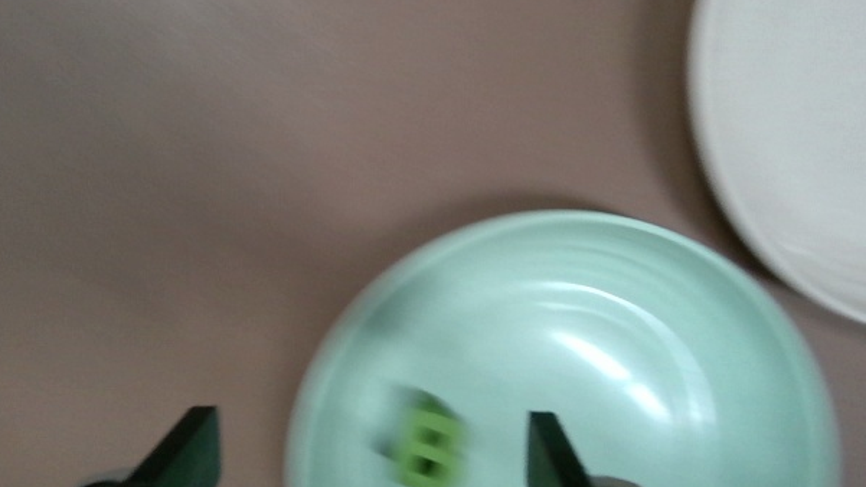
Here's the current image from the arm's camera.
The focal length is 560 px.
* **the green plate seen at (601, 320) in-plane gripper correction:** Right by 87 millimetres, up by 21 millimetres.
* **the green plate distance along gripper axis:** 61 millimetres.
